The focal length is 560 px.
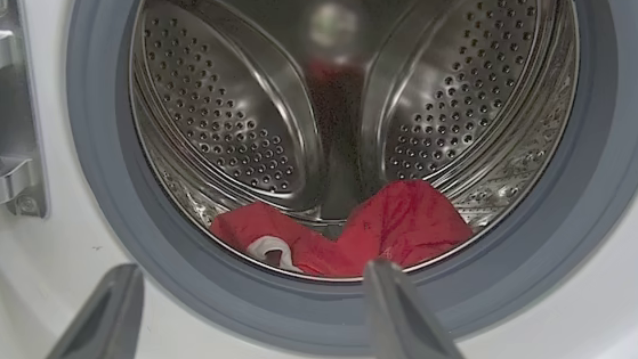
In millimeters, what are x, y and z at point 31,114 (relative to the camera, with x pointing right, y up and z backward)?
(-173, 40, -330)

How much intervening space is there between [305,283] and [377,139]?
1.103ft

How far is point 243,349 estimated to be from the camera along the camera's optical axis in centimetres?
40.7

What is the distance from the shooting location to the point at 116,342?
8.7 cm

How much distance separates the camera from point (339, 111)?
0.74 m

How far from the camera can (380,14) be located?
69.9 cm

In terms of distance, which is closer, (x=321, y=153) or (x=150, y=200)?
(x=150, y=200)

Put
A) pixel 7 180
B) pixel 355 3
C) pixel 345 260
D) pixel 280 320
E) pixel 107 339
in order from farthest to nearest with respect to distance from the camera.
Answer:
pixel 355 3, pixel 345 260, pixel 280 320, pixel 7 180, pixel 107 339

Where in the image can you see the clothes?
[348,231]

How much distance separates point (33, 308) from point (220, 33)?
42.5cm

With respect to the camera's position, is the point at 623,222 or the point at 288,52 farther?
the point at 288,52

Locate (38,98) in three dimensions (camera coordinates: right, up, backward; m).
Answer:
(-0.170, 0.049, -0.332)

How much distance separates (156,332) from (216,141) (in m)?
0.39

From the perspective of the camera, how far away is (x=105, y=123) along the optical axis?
1.106 feet

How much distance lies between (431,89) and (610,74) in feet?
1.35

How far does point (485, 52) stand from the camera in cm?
73.5

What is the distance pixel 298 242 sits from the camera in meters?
0.54

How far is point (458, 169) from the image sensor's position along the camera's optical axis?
780mm
